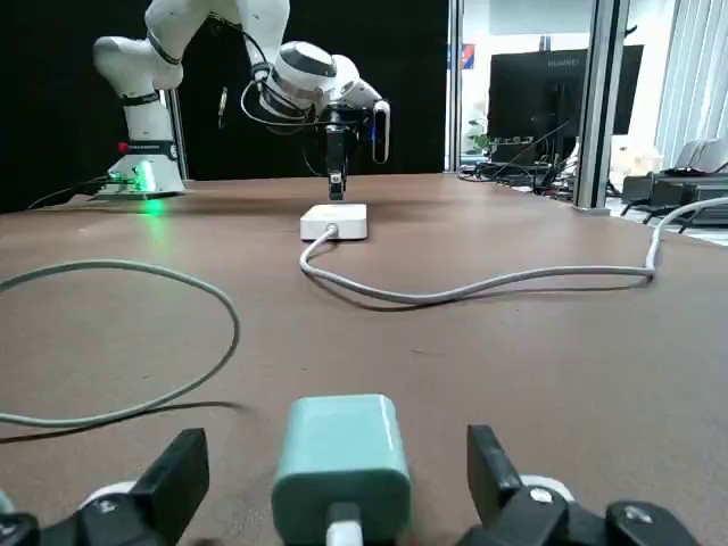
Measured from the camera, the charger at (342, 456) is 13.7 centimeters away.
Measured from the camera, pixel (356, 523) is 12.7 centimeters away.
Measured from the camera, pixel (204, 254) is 52.3 centimeters away.
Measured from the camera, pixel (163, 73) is 111.1 centimeters away.
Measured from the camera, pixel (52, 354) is 27.0 centimeters away.
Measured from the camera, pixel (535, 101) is 169.3 centimeters away.
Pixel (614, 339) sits 27.1 centimeters from the camera.
